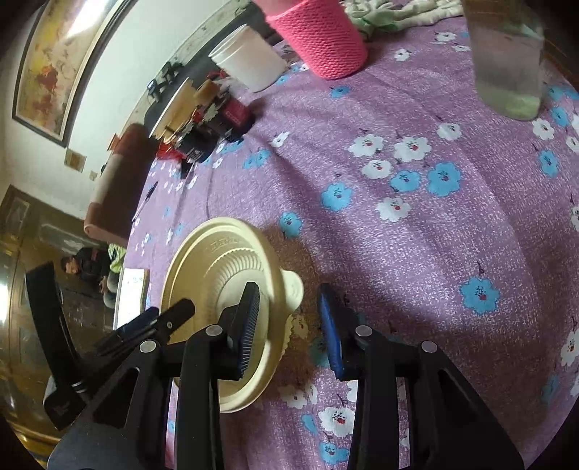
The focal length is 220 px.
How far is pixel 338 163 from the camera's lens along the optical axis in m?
0.170

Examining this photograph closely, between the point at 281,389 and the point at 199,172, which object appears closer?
the point at 281,389

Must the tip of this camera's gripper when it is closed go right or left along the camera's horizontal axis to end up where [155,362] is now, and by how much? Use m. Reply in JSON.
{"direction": "left", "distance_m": 0.048}

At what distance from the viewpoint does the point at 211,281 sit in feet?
0.645

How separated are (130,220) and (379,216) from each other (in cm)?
150.6

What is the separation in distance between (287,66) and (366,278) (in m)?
0.352

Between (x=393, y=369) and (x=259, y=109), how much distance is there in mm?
333

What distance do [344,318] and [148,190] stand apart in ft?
2.045

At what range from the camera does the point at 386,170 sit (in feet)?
0.467

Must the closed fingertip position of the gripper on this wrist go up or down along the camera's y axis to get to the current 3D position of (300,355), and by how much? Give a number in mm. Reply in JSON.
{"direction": "down", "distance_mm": 44}

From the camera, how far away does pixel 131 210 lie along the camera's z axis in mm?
1212

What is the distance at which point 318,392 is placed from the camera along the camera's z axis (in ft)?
0.389

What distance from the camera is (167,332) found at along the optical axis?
133 millimetres

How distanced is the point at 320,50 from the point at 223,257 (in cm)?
23.1

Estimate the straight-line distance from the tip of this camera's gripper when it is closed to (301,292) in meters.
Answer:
0.020

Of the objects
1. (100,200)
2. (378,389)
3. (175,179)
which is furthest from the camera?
(100,200)

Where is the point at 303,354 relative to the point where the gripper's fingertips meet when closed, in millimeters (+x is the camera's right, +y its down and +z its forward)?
(10, 42, 6)

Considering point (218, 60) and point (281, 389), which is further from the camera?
point (218, 60)

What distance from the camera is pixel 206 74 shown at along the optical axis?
98.7 cm

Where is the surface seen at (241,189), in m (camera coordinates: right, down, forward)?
(-0.049, -0.052, 0.238)

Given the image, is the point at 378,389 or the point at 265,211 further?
the point at 265,211

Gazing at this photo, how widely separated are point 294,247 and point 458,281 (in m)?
0.117

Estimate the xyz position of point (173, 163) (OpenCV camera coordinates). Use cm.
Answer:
(-26.6, -17.2, 45.8)

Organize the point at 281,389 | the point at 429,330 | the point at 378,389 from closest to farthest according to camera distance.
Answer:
the point at 378,389
the point at 429,330
the point at 281,389

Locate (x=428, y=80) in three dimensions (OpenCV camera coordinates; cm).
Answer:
(12.9, -14.2, 13.5)

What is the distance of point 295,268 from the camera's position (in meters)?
0.163

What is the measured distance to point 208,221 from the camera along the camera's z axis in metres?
0.173
